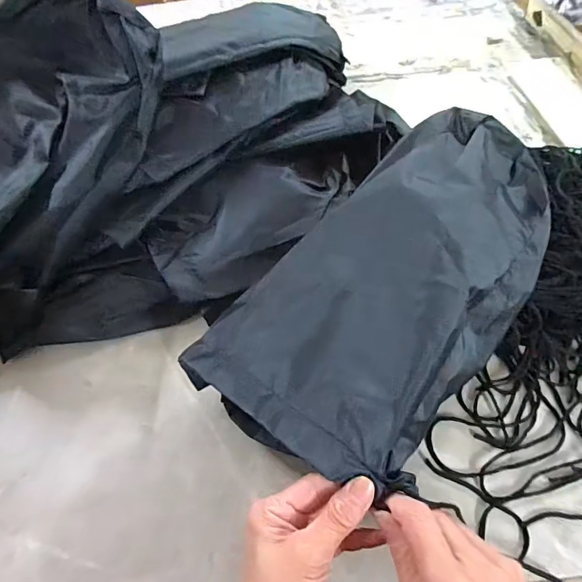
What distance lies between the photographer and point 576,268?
0.45 metres

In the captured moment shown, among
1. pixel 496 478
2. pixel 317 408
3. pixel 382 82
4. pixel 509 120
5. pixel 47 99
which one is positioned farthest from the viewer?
pixel 382 82

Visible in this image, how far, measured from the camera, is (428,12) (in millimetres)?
918

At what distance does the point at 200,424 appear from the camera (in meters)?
0.43

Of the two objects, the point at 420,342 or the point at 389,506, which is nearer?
the point at 389,506

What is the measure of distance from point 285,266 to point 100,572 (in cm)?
31.3

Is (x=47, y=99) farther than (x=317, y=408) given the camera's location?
Yes

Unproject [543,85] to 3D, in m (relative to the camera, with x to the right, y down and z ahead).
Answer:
(0.428, -0.348, 0.711)

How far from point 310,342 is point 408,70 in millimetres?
682

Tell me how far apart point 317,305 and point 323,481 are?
139mm

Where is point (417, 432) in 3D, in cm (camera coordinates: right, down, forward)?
(9.1, 10.2, 30.2)

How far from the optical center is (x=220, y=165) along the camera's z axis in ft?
1.80

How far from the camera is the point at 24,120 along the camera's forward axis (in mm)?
501

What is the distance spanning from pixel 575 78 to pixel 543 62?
70 mm

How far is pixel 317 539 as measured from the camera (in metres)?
0.25

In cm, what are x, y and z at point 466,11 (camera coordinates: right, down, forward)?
(37.5, -59.7, 89.6)

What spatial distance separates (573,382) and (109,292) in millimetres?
511

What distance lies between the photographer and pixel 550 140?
636 mm

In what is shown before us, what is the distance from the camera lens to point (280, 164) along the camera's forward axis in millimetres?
564

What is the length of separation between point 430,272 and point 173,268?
30.0 centimetres

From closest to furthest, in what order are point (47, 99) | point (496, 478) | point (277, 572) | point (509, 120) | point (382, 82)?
point (277, 572) < point (496, 478) < point (47, 99) < point (509, 120) < point (382, 82)

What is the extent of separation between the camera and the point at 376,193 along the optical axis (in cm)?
39.1

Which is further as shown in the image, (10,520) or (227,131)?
(227,131)
